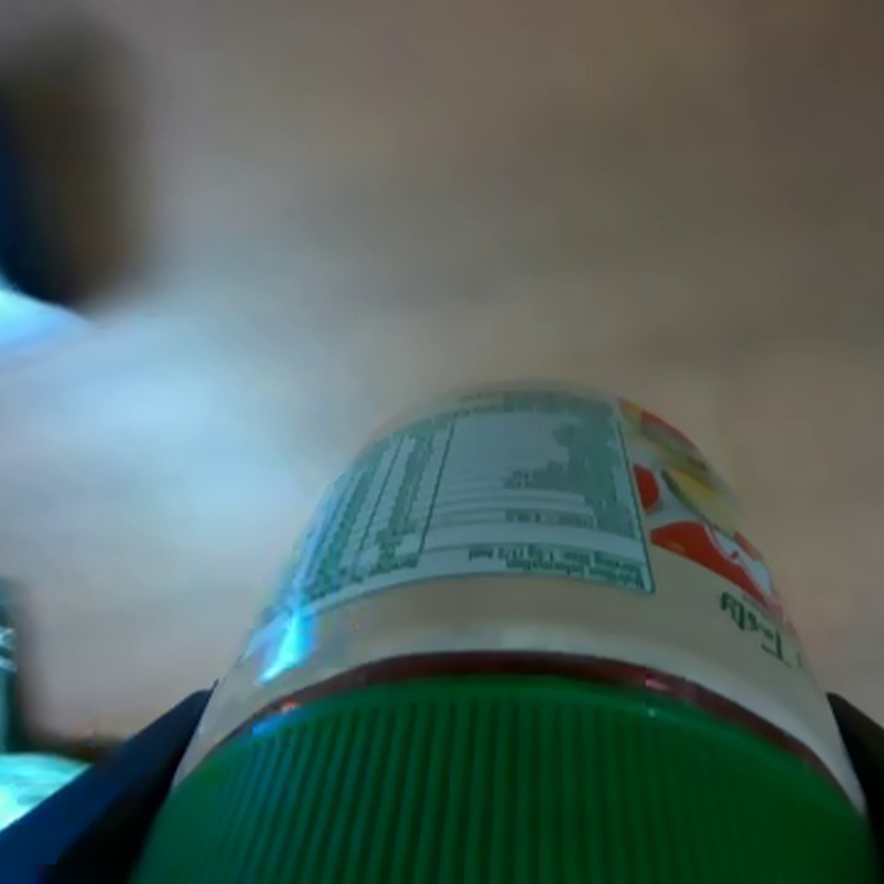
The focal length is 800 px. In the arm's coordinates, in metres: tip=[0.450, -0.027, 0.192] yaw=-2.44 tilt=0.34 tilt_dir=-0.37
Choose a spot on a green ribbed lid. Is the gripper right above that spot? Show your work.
Green ribbed lid: pixel (482, 777)
Spot straight below the gripper: (616, 464)
Gap right in the picture: about 0.004 m
Gap up in the picture: about 0.017 m (measured in the arm's xy plane; from this camera angle, the point appears below the landing spot)
Picture right, in the arm's axes = (cos(yaw), sin(yaw)) = (cos(-2.44), sin(-2.44)) = (-0.764, -0.645)
Picture up, in the arm's axes = (-sin(yaw), cos(yaw)) = (0.645, -0.764)
Move = gap right * picture right + gap up * picture up = 0.004 * (-0.764, -0.645) + 0.017 * (0.645, -0.764) = (0.008, -0.016) m
New position = tip + move = (0.450, -0.027) + (0.008, -0.016) = (0.458, -0.043) m
Length of the move = sqrt(0.008^2 + (-0.016)^2) = 0.018 m
Lined up (within 0.02 m)? 0.018 < 0.02, so yes
